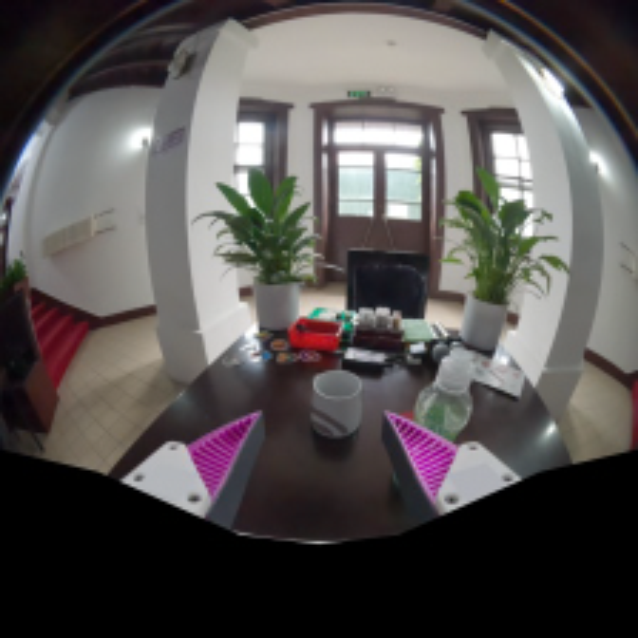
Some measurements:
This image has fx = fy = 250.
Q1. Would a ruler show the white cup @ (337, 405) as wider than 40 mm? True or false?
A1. True

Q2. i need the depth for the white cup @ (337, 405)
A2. 382 mm

